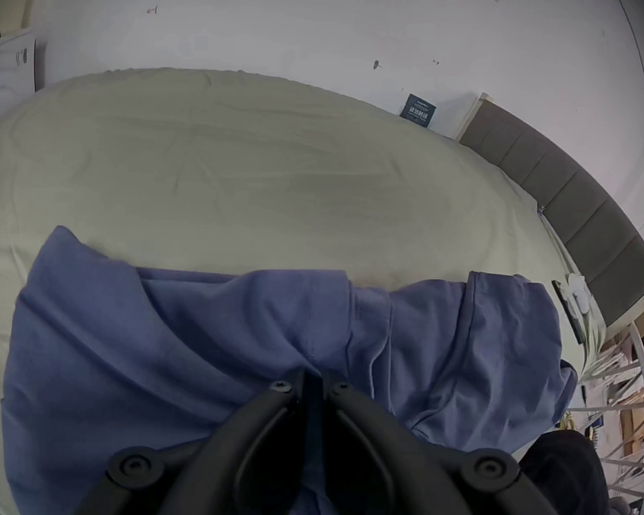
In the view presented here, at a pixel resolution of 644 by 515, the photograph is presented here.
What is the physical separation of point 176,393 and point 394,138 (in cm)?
60.6

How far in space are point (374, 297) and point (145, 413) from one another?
0.142m

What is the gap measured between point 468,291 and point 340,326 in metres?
0.118

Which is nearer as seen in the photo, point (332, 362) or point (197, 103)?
point (332, 362)

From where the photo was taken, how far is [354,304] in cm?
12.4

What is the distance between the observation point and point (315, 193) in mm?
237

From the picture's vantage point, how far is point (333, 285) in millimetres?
123

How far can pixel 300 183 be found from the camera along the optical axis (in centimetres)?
24.1

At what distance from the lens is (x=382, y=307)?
13.0 cm

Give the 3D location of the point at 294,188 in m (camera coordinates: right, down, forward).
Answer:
(-0.027, -0.069, 0.232)

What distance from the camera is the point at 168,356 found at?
95 millimetres

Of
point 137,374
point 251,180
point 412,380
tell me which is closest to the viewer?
point 137,374

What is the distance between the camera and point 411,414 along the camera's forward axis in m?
0.110

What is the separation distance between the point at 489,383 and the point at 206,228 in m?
0.225

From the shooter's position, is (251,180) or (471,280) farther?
(251,180)

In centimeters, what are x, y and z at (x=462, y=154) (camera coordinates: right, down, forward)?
(53.5, -39.5, 76.3)

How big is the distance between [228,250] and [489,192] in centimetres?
67.4

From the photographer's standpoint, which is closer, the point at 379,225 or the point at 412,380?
the point at 412,380

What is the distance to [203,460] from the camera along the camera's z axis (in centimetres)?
4.1

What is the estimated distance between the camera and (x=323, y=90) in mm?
784

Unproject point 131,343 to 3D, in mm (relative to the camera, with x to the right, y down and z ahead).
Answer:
(-94, 42, 89)

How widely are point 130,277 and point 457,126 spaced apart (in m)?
1.503

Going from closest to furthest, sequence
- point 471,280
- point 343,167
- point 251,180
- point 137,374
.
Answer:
point 137,374, point 471,280, point 251,180, point 343,167
